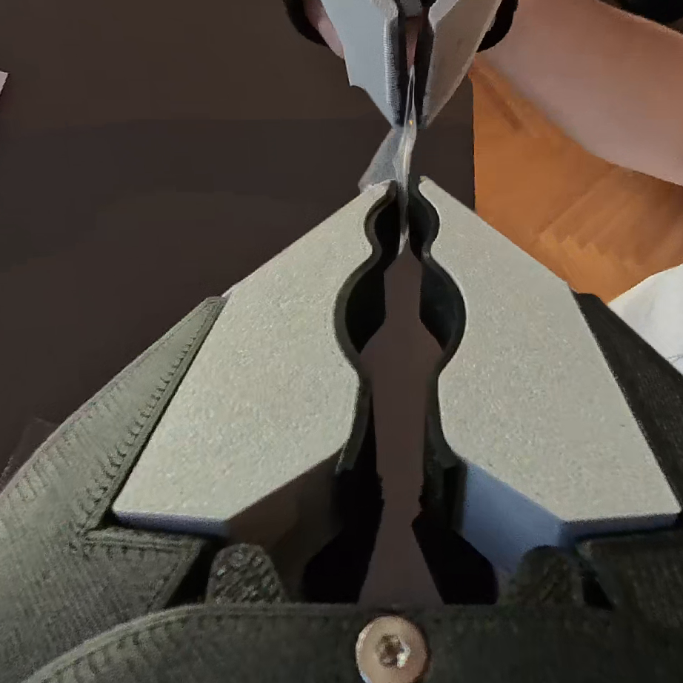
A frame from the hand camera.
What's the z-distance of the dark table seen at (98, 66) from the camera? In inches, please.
About 13.7 inches.
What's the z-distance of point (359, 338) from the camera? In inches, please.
About 4.2 inches.
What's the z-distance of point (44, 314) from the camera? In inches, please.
About 12.1 inches.
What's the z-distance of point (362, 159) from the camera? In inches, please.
About 15.8 inches.
